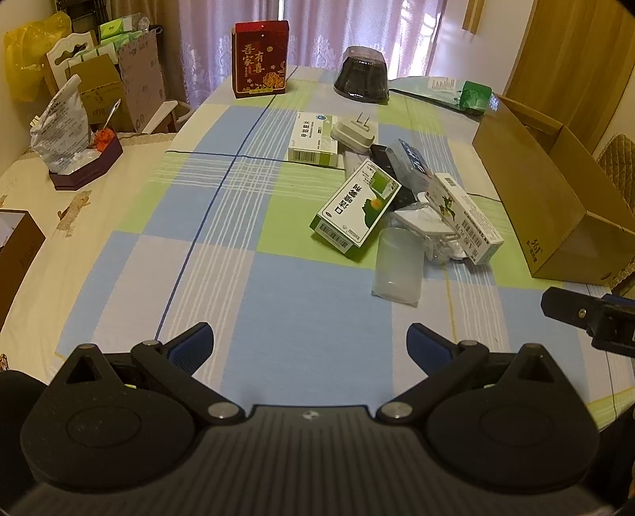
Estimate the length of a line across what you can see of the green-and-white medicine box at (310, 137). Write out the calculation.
Real span ≈ 6.9 cm
Opposite edges: (291, 135), (337, 142)
Apparent span = sqrt((337 - 291)^2 + (142 - 135)^2) = 47 px
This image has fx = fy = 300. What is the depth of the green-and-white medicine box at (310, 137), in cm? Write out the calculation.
Distance from the camera = focal length * real span / apparent span = 300 * 6.9 / 47 = 44.0 cm
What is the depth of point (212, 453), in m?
0.045
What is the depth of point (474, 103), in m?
0.579
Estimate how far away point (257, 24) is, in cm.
42.7
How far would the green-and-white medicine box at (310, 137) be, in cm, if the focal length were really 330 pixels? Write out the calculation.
Distance from the camera = focal length * real span / apparent span = 330 * 6.9 / 47 = 48.4 cm
